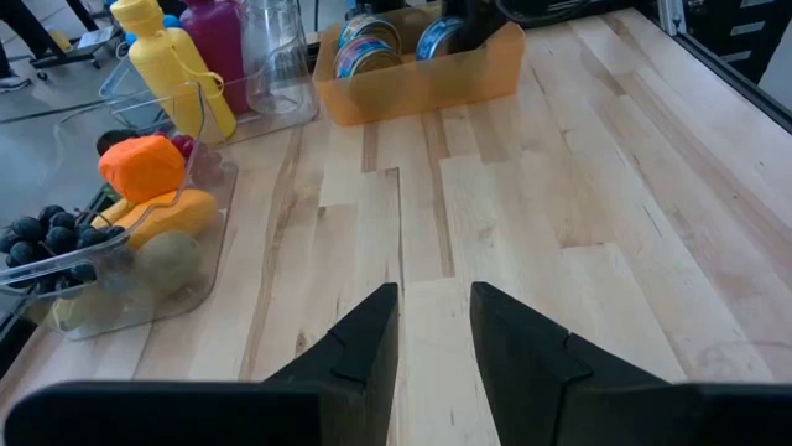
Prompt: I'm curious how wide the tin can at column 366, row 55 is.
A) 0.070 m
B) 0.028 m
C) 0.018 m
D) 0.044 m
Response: A) 0.070 m

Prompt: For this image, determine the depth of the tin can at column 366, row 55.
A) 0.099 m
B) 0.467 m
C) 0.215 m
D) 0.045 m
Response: B) 0.467 m

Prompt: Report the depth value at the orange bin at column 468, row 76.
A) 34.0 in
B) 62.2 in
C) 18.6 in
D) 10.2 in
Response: C) 18.6 in

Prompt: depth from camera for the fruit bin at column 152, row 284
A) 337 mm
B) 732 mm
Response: A) 337 mm

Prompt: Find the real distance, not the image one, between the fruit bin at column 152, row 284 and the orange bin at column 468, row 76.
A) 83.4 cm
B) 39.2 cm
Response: B) 39.2 cm

